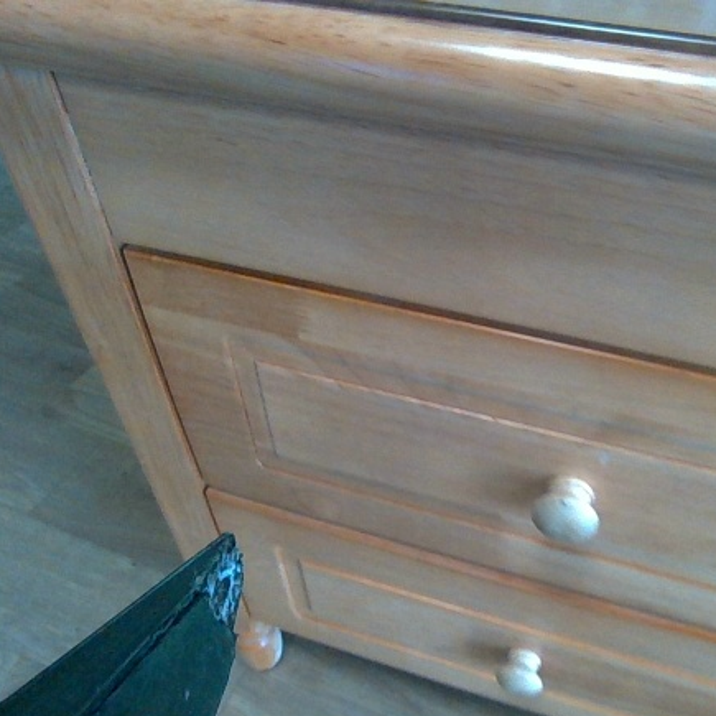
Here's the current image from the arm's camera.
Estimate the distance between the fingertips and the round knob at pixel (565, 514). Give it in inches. I estimate 5.9 inches.
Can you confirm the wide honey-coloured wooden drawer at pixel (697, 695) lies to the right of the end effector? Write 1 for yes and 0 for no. 1
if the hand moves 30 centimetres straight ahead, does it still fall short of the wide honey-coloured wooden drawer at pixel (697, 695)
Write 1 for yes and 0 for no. 0
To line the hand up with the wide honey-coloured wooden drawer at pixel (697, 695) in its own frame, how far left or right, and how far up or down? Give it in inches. The gripper should go 4.9 inches to the right and 9.3 inches down.
